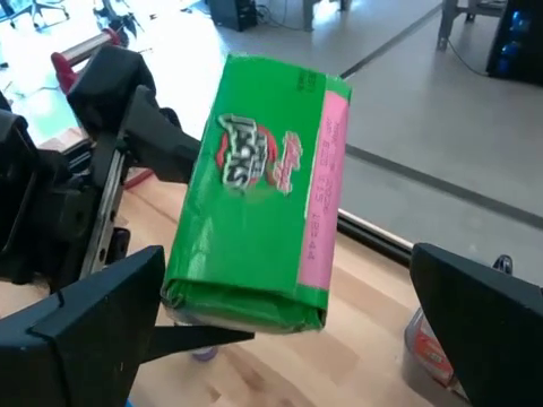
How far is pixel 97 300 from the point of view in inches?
2.77

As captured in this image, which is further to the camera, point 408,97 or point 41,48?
point 41,48

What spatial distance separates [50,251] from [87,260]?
0.017 meters

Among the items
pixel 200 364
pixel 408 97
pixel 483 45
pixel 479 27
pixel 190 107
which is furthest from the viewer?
pixel 479 27

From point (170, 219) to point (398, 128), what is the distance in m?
1.838

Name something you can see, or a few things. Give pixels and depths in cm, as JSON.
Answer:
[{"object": "pink side panel", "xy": [324, 180], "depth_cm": 9.9}]

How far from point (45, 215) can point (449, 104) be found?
248.4cm

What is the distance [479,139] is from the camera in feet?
6.545

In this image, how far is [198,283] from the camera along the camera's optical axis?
87 millimetres

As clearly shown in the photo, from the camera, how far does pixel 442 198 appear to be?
5.671 ft

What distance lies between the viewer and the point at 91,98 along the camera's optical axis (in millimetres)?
176

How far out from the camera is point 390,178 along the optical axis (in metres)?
1.863

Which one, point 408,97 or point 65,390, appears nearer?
point 65,390

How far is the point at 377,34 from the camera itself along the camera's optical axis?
3047 mm

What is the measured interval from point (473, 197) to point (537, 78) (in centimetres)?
115.2

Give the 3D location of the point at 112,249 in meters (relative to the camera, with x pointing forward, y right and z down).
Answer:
(0.189, -0.083, 0.024)

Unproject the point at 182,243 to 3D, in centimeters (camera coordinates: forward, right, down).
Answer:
(8.9, -2.2, 1.0)

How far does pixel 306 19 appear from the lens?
3226mm
